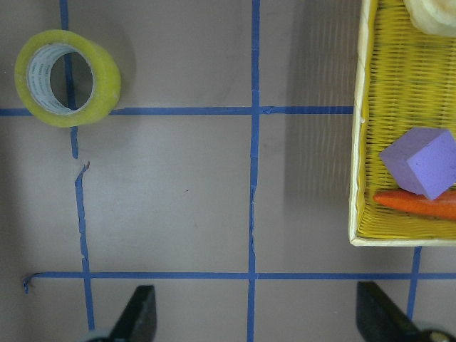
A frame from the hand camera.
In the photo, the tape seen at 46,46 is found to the left of the gripper.
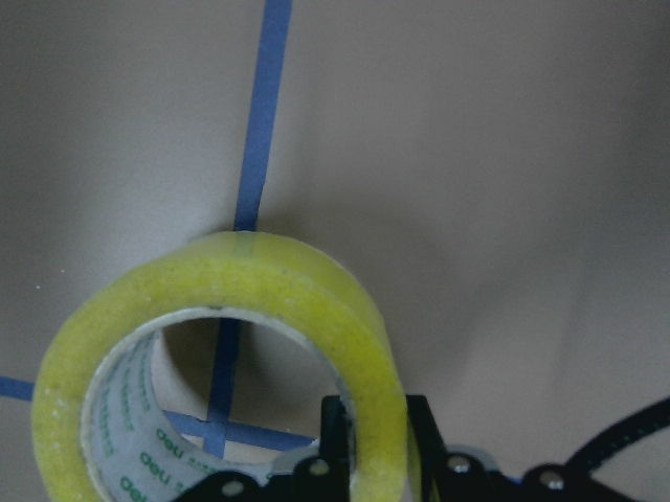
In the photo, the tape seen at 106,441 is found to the left of the gripper.
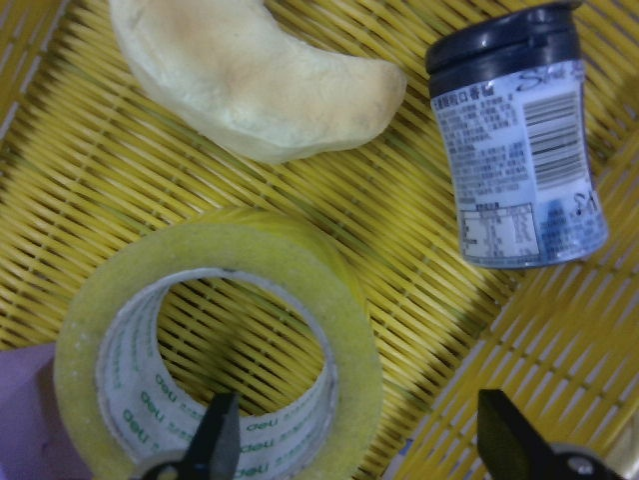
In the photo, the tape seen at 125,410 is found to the left of the gripper.
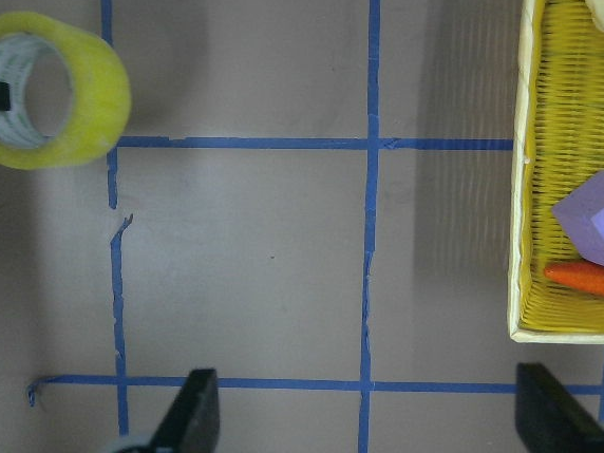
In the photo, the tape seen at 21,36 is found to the left of the gripper.
